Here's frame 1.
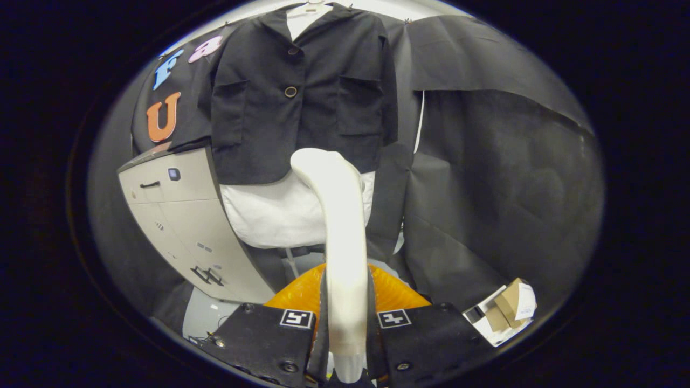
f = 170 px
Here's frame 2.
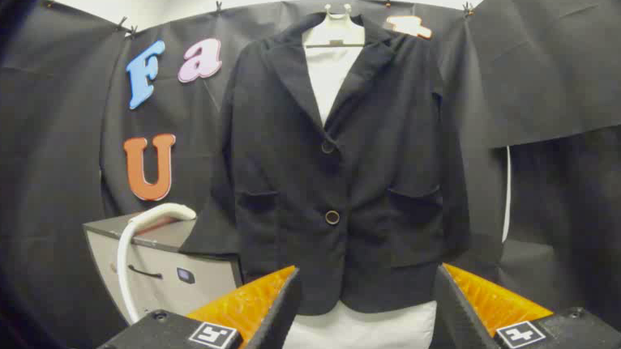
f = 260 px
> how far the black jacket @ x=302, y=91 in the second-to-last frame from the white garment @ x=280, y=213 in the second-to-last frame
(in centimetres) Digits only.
28
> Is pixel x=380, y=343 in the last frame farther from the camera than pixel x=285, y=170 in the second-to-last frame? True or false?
True.
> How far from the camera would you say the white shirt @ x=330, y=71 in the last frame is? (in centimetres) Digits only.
45
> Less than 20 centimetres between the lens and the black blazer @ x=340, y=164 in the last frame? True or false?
False.
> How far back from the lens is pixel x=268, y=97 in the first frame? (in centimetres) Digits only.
24
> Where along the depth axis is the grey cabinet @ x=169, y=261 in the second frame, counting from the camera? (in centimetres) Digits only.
46
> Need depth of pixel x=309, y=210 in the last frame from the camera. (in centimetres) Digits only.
41
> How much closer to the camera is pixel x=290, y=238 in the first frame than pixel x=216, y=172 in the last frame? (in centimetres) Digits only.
15
